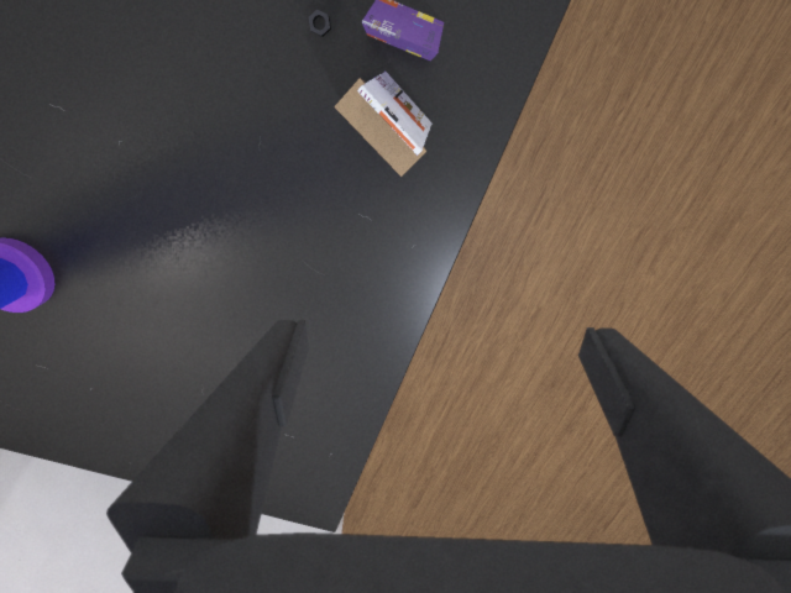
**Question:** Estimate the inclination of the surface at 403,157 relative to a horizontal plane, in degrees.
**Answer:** 0

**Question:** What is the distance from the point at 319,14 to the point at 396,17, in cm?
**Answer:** 8.1

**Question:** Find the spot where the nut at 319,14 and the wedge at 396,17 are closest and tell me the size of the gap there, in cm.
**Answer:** 3.6

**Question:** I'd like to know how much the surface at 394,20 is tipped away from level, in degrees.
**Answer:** 67

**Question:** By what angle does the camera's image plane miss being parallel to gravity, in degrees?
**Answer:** 66

